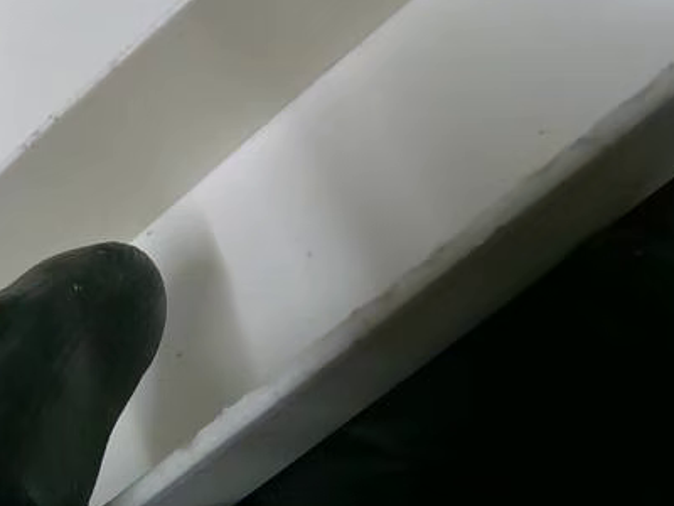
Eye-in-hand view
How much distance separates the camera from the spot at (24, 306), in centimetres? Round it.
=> The depth is 7 cm.
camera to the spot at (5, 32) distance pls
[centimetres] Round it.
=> Maybe 19 cm.
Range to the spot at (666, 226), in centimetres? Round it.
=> Close to 9 cm.
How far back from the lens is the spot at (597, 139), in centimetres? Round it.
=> Close to 6 cm.
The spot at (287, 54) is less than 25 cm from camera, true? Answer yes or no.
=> yes
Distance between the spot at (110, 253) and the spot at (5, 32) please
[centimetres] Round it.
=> approx 14 cm
